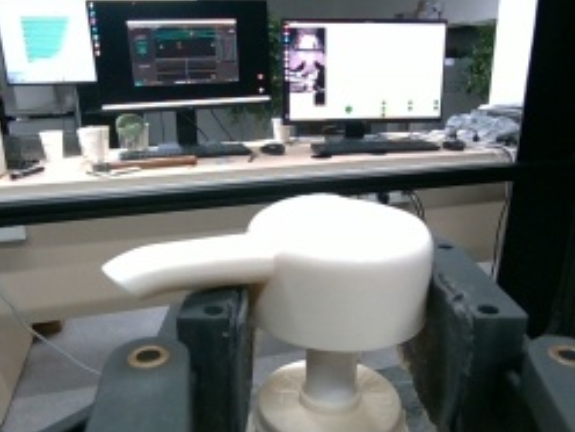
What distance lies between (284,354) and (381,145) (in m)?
0.849

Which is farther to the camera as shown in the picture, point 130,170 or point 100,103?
point 100,103

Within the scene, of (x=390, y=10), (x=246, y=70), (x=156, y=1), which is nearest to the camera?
(x=156, y=1)

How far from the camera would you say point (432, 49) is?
1790mm

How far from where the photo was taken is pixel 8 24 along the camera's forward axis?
11.511 ft

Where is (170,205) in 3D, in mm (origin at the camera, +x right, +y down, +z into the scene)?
(-223, -19, 961)

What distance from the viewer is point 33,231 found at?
4.453 ft

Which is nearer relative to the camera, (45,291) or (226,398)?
(226,398)

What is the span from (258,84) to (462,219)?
0.843 m

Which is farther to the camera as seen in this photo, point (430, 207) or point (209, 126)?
point (209, 126)

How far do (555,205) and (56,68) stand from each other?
3.465m

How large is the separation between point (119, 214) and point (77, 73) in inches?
124.12

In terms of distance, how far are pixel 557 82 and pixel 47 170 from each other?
1.380 metres

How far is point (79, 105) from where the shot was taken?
3.630 metres

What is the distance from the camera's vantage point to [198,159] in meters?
1.613

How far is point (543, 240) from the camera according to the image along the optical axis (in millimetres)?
1331

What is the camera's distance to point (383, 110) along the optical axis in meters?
1.820

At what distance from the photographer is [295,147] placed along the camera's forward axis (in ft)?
5.808

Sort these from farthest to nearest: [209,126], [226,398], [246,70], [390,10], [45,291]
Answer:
[390,10] > [209,126] > [246,70] > [45,291] > [226,398]

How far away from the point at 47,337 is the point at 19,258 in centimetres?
72.9

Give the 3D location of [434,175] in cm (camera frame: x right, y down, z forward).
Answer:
(32.6, -8.9, 112.1)

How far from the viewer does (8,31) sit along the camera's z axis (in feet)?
11.545

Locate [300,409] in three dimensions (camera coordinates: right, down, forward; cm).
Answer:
(0.2, 3.8, 9.7)
